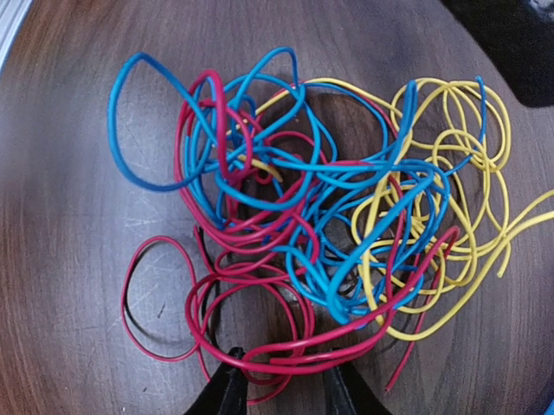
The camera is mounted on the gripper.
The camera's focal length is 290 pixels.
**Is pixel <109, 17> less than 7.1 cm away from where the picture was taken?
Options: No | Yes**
No

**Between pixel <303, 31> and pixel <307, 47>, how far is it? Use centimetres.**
1.3 cm

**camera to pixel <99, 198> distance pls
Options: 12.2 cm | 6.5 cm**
12.2 cm

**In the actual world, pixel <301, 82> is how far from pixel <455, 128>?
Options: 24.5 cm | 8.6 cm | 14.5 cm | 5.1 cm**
8.6 cm

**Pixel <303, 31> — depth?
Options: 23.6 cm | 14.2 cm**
14.2 cm

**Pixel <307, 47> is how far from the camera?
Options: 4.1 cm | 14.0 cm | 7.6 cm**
14.0 cm

